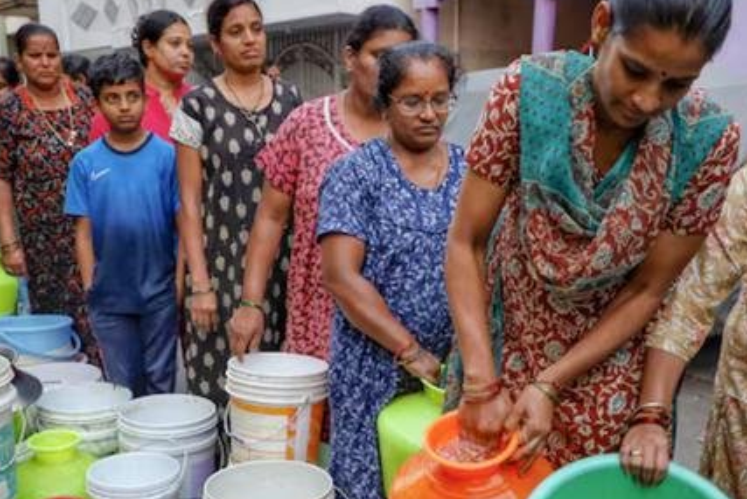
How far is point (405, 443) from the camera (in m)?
2.289
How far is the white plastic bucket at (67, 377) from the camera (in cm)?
380.5
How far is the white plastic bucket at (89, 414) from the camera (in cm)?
332.4
